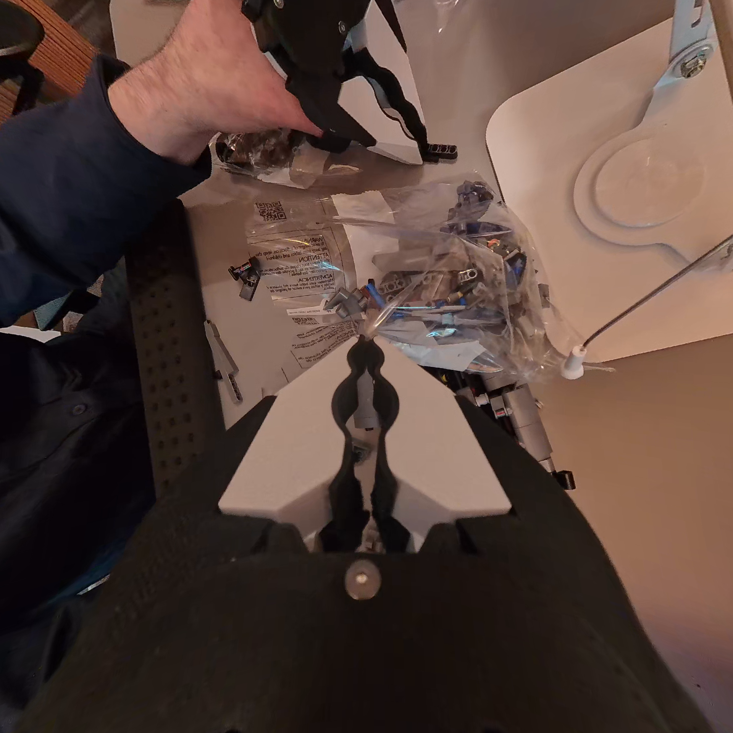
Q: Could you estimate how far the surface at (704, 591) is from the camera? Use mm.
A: 199 millimeters
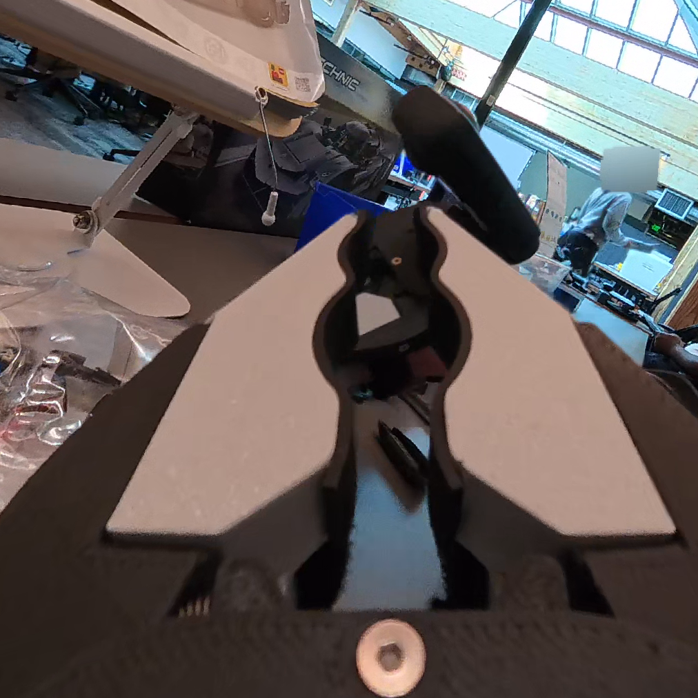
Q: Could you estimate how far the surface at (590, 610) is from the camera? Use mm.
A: 62 millimeters
